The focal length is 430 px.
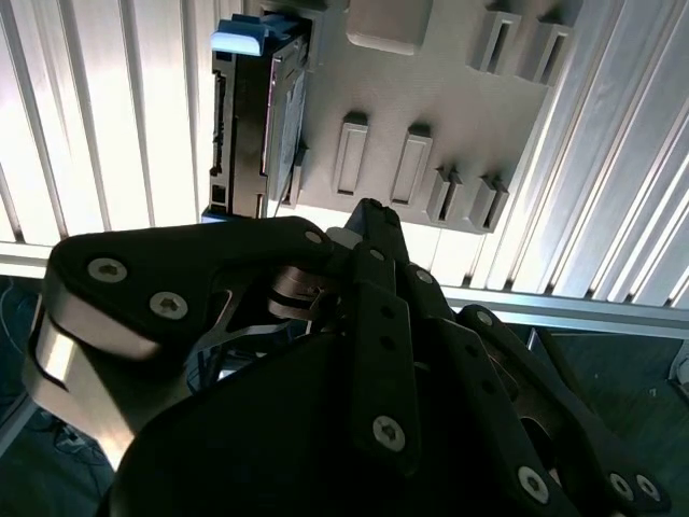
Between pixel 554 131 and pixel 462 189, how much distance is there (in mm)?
78

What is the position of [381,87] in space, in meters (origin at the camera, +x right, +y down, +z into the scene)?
(0.026, -0.116, 0.293)

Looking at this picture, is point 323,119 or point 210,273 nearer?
point 210,273

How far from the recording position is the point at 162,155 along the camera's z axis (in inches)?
12.92

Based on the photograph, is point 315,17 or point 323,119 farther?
point 323,119

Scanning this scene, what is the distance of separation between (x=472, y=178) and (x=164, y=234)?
0.915 feet

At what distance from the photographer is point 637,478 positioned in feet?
0.282

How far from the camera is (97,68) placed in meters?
0.294

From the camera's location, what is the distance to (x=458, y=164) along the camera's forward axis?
32.2 centimetres

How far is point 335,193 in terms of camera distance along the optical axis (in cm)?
32.6

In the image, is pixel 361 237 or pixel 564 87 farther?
pixel 564 87

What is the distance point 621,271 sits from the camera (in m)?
0.381

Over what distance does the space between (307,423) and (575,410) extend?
0.212 feet

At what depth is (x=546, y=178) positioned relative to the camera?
1.099ft

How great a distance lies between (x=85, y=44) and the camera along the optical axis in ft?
0.940

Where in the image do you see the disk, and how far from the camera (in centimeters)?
[258, 117], 16.2 centimeters

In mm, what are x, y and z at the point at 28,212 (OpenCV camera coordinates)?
(-264, -36, 353)

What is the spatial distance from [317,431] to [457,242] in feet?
1.042
